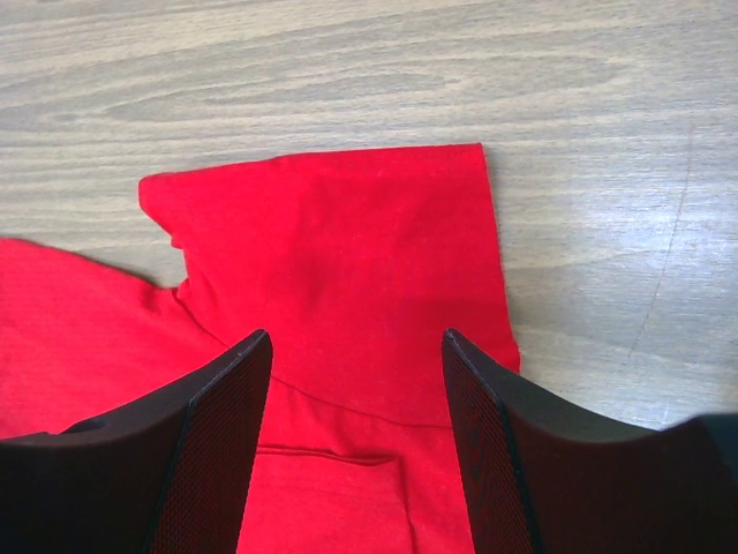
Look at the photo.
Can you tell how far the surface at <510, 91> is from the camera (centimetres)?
19.3
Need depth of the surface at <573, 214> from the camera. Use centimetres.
19.0
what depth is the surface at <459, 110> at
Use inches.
7.9
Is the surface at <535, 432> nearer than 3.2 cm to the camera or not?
no
